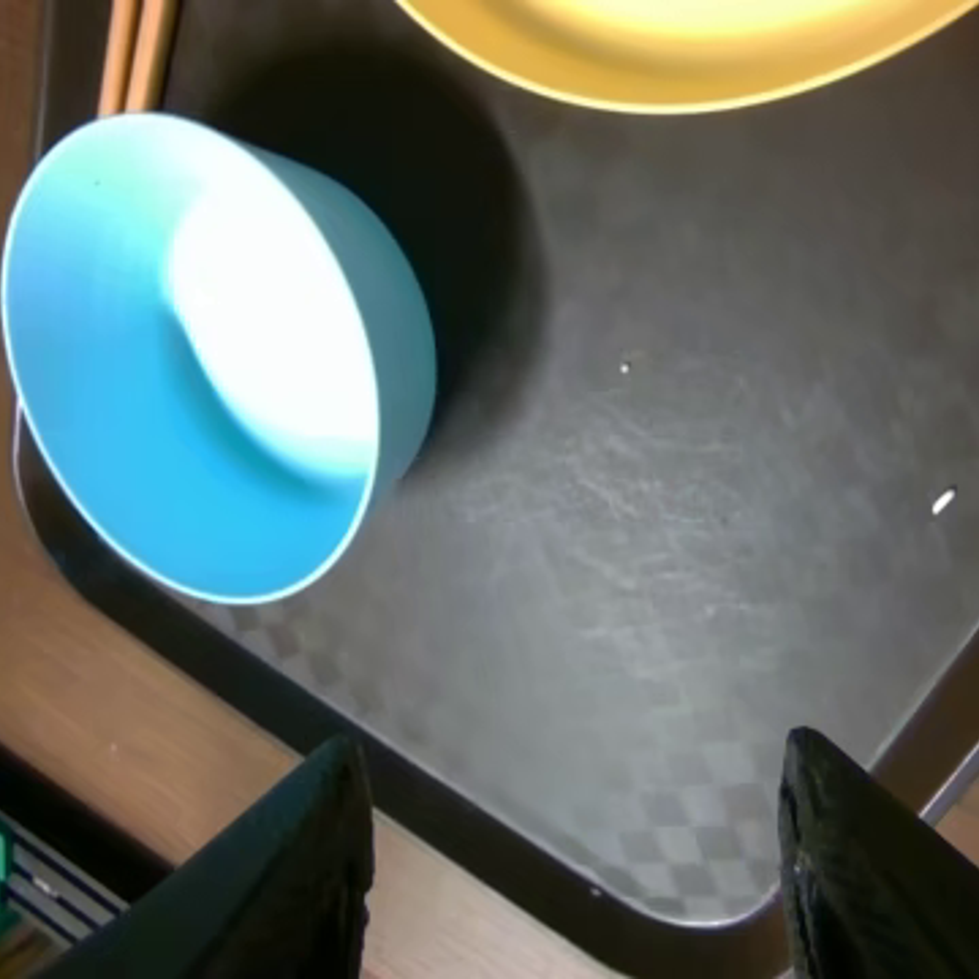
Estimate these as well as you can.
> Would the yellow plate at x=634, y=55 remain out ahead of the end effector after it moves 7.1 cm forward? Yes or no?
Yes
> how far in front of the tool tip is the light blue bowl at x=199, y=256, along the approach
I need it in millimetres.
Approx. 187 mm.
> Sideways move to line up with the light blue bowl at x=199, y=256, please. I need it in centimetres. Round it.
Probably 11 cm to the left.
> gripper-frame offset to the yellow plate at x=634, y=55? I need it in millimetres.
The gripper should go 16 mm to the right, 77 mm up and 138 mm forward.
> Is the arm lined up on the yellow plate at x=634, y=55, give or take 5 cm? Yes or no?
No
